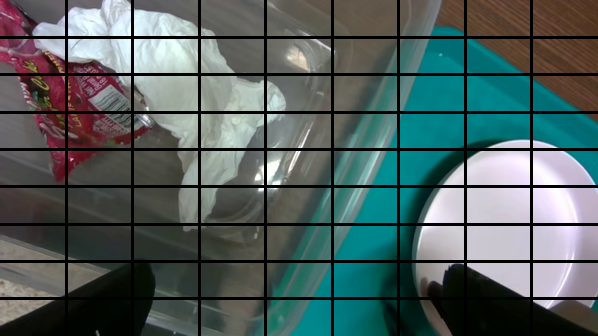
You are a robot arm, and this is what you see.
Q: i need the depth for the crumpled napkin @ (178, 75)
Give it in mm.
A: roughly 157 mm
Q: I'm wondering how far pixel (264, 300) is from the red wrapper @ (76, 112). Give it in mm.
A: roughly 175 mm
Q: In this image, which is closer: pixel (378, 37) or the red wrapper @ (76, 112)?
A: the red wrapper @ (76, 112)
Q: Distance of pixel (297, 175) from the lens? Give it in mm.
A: roughly 229 mm
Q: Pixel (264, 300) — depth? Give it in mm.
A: roughly 230 mm
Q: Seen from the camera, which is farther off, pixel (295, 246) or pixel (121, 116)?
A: pixel (295, 246)
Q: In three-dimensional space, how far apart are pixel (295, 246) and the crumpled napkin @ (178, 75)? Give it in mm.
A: roughly 144 mm
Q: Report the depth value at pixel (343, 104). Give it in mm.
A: roughly 233 mm
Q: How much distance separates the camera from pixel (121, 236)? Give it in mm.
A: roughly 205 mm
